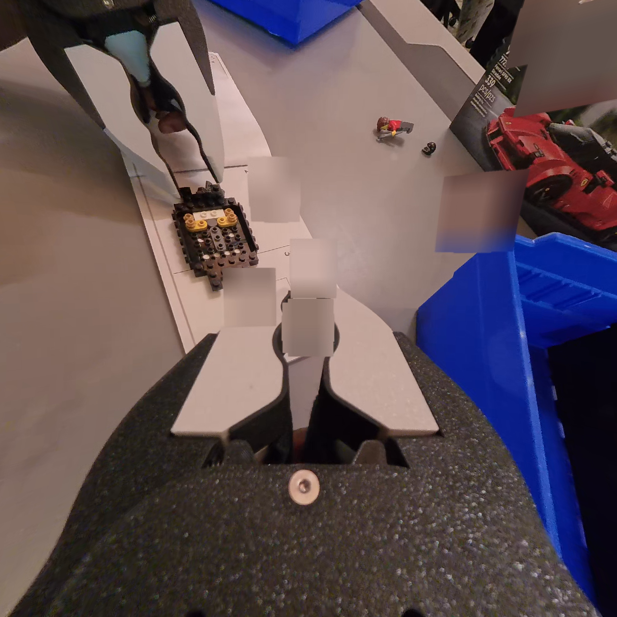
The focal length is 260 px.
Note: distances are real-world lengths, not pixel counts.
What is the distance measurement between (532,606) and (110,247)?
25.2 cm

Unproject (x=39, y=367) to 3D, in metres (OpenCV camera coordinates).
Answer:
(-0.160, 0.035, 0.154)

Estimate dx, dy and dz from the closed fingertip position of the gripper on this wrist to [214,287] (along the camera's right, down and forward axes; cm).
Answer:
(-6.7, -0.6, 4.4)

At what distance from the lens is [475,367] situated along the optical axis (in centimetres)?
14.2

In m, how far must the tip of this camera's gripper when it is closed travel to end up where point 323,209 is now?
0.14

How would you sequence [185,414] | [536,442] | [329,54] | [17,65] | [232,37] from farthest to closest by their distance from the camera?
[329,54] > [232,37] > [17,65] > [536,442] > [185,414]

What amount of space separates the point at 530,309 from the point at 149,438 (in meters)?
0.26

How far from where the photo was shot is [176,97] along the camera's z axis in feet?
0.59

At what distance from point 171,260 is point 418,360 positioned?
18.8 cm

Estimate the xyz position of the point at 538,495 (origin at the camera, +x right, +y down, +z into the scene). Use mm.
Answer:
(82, 66, 92)

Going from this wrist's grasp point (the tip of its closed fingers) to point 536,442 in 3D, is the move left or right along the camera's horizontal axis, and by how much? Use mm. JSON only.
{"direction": "right", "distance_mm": 87}

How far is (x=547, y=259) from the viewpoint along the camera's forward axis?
0.16 m

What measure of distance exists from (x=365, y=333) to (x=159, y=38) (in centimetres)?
22.6

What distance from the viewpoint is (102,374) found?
16.0cm

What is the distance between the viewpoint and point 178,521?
0.04 metres

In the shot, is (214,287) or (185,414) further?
(214,287)

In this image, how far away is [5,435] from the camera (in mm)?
139

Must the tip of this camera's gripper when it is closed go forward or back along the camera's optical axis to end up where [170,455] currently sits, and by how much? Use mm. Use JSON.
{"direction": "back", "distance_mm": 85}

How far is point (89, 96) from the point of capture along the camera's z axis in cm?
16.1

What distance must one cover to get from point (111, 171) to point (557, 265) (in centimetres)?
34.0

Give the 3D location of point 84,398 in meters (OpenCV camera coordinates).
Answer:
(-0.133, 0.053, 0.153)

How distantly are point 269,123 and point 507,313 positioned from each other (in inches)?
11.63

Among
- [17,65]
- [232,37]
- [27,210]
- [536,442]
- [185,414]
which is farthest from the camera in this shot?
[232,37]

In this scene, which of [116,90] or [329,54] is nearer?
[116,90]

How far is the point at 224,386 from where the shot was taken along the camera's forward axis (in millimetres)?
74

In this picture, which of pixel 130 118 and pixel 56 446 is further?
pixel 130 118

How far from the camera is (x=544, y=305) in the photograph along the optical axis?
197 millimetres
